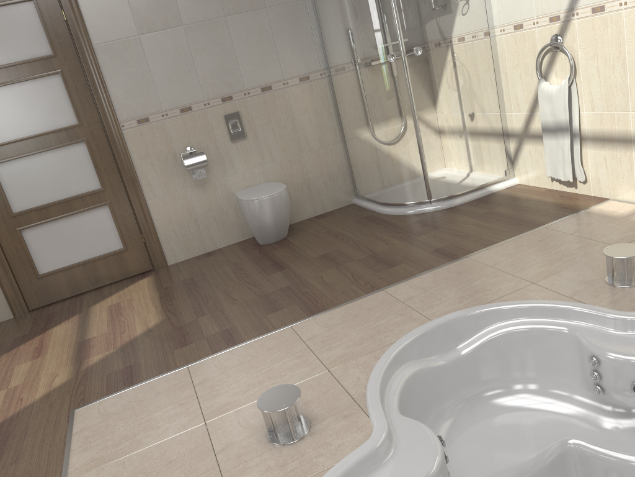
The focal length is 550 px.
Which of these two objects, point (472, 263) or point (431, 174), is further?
point (431, 174)

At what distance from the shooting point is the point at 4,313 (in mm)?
3724

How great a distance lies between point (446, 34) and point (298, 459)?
2804mm

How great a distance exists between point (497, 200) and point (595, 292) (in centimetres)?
150

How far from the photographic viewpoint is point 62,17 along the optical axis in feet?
11.5

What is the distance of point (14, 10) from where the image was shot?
3.42 meters

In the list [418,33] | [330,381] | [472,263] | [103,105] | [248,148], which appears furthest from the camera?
[248,148]

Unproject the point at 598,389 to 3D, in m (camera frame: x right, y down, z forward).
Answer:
(1.02, 0.55, 1.99)

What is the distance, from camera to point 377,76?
3.60m

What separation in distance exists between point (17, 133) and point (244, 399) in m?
2.57

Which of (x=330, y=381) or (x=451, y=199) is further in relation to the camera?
(x=451, y=199)

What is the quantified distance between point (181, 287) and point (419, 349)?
1827mm

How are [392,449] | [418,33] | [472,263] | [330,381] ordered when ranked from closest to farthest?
[392,449]
[330,381]
[472,263]
[418,33]

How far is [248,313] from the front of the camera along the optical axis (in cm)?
286

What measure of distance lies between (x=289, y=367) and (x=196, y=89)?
93.6 inches

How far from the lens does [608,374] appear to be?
6.35 ft

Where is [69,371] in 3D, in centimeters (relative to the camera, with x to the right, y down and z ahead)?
(-122, 66, 271)

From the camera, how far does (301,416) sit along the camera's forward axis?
1892 mm

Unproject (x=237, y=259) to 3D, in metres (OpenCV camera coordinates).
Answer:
(-0.55, 0.14, 3.79)

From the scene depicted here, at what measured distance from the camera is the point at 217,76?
12.8 feet

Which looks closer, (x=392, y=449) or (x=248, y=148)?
(x=392, y=449)

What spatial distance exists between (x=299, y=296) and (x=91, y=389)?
3.56 feet

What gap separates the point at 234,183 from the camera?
4.09m
